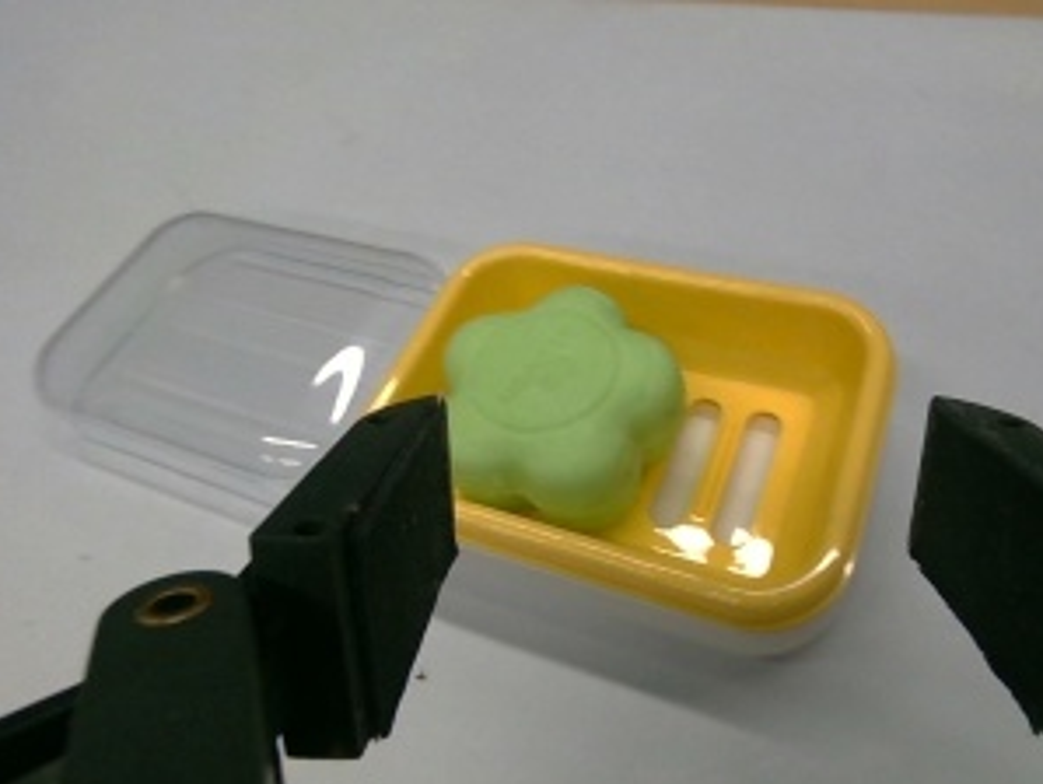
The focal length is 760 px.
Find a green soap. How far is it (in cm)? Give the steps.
Pixel: (561, 404)
Edges: (444, 368), (673, 435)
Size in the image = √((673 − 444)² + (435 − 368)²) = 239 px
Real size ≈ 6.2 cm
Depth = focal length × real size ÷ size in the image = 760 × 6.2 ÷ 239 = 19.7 cm
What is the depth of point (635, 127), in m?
0.311
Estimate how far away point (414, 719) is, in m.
0.193
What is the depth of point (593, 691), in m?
0.191
